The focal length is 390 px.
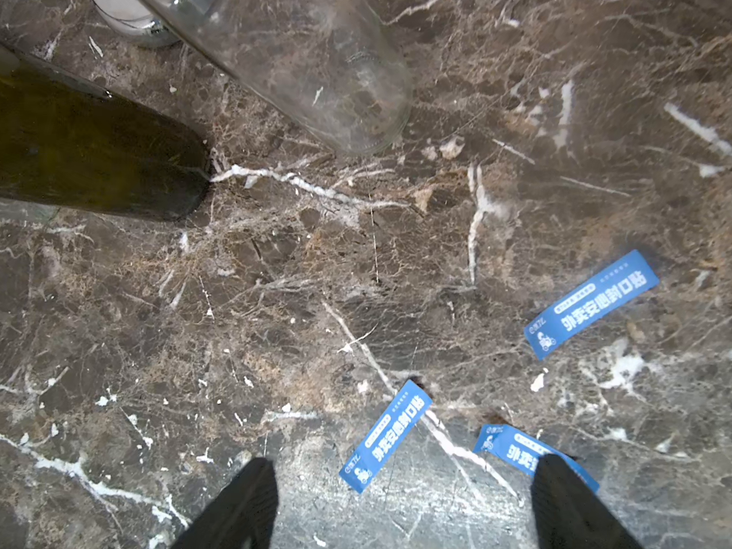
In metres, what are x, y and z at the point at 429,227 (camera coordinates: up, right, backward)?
(0.029, 0.043, -0.251)

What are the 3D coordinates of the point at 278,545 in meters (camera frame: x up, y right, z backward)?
(-0.179, -0.060, -0.289)

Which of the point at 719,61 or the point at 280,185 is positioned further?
the point at 280,185

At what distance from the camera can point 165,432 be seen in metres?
0.329

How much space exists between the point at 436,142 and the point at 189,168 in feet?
0.605

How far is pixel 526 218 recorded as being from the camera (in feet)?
0.748

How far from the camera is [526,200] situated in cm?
22.8

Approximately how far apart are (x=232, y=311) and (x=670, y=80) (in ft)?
1.055

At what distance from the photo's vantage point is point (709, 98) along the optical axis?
0.630 ft

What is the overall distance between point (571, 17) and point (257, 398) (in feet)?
1.044

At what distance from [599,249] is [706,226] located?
0.055m

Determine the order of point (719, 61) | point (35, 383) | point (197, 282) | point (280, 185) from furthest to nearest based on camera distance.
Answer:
point (35, 383) > point (197, 282) > point (280, 185) > point (719, 61)

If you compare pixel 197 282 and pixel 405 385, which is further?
pixel 197 282

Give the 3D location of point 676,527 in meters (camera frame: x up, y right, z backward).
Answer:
(-0.127, 0.168, -0.197)

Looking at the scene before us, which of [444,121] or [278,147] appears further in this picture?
[278,147]

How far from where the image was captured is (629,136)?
207mm

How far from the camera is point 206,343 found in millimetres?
316

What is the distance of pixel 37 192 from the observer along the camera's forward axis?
23.3 centimetres

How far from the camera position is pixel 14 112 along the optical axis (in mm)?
201

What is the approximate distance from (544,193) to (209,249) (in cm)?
25.1

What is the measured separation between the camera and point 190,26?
0.141 m

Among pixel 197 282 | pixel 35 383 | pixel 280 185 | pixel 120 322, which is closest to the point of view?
pixel 280 185

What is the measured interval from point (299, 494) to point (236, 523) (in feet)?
0.751
